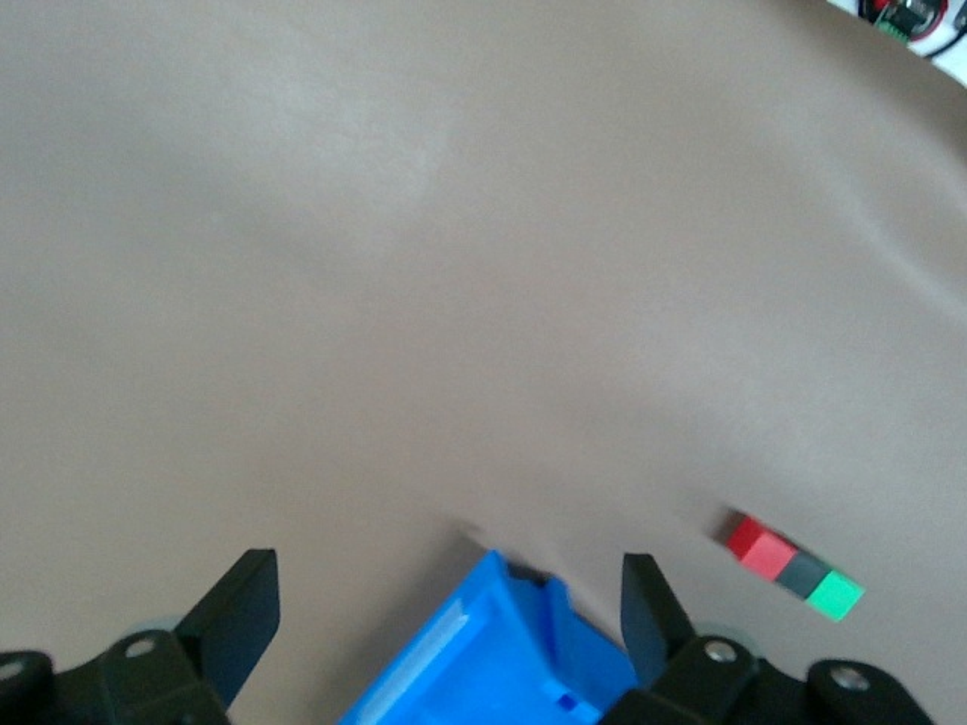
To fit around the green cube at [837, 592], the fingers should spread 32 millimeters.
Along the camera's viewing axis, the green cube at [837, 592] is 467 millimeters out.
